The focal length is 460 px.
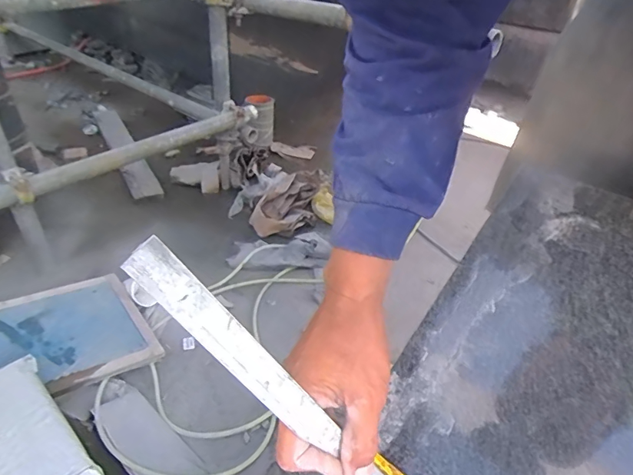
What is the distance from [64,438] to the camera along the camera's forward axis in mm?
630

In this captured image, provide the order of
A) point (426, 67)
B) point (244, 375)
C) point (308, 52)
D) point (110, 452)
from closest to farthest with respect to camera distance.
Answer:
1. point (244, 375)
2. point (426, 67)
3. point (110, 452)
4. point (308, 52)

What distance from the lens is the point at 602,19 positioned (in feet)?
1.385

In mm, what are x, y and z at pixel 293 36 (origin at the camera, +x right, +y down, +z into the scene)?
(-88, -767, 1760)

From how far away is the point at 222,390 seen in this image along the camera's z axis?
937 millimetres

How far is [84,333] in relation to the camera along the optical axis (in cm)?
95.8

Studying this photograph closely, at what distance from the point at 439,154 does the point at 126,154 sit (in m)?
1.010

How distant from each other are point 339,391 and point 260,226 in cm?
106.5

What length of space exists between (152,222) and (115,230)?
12.9 cm

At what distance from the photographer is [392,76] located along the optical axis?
33.4cm

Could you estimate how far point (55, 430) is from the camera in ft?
2.101

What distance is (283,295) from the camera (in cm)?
117.3

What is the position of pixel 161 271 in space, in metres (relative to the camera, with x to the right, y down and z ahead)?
(-0.087, 0.019, 0.254)

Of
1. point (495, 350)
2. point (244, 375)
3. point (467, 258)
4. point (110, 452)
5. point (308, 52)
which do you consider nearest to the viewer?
point (244, 375)

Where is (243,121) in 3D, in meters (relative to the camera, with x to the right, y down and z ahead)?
(-0.229, -0.362, 1.426)

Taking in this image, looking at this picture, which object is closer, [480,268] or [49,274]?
[480,268]

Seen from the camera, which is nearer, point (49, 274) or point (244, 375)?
point (244, 375)

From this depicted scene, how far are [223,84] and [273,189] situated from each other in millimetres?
351

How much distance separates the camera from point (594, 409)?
356mm

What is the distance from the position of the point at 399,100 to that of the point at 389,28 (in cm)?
4.9

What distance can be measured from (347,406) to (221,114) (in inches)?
46.40

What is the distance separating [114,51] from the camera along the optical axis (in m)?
2.481

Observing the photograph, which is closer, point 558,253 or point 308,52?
point 558,253
